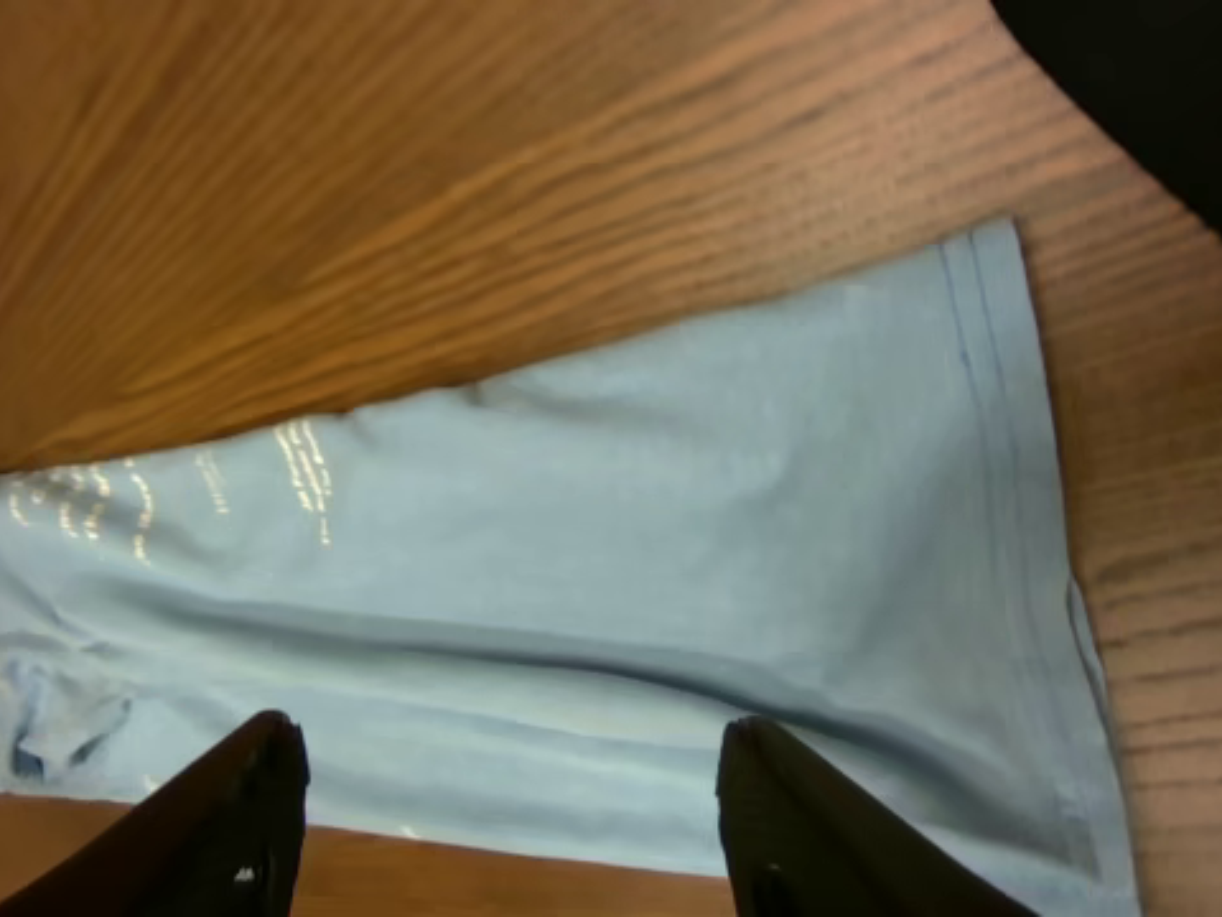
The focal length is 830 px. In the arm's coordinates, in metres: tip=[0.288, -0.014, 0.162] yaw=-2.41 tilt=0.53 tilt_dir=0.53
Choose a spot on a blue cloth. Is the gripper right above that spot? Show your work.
Blue cloth: pixel (688, 531)
Going straight down, the gripper lands at: (809, 411)
Error right in the picture ≈ -0.032 m
Error up in the picture ≈ -0.045 m
Picture right, in the arm's axes = (cos(yaw), sin(yaw)) = (cos(-2.41), sin(-2.41)) = (-0.744, -0.668)
Picture up, in the arm's axes = (-sin(yaw), cos(yaw)) = (0.668, -0.744)
Move = error right * picture right + error up * picture up = -0.032 * (-0.744, -0.668) + (-0.045) * (0.668, -0.744) = (-0.006, 0.055) m
New position = tip + move = (0.288, -0.014) + (-0.006, 0.055) = (0.282, 0.041) m
Distance to move = sqrt((-0.006)^2 + 0.055^2) = 0.055 m
Lined up (within 0.02 m)? 0.055 >= 0.02, so no
